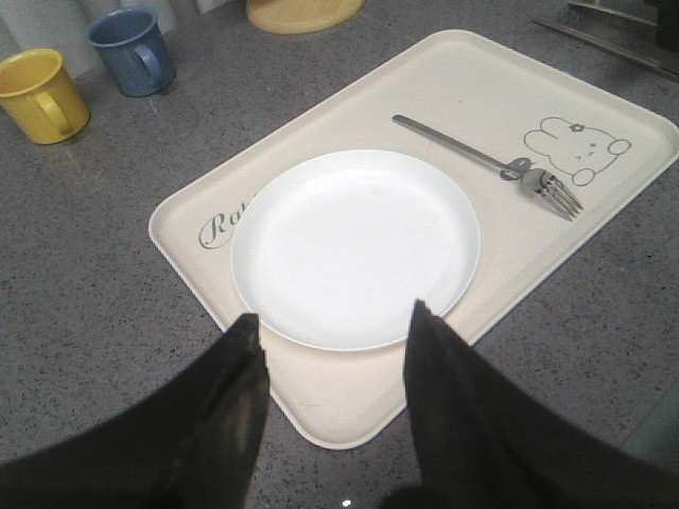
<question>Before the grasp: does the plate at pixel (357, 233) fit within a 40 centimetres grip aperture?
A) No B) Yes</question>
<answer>B) Yes</answer>
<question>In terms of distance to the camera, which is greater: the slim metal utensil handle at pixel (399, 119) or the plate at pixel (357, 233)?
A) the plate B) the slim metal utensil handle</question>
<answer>B) the slim metal utensil handle</answer>
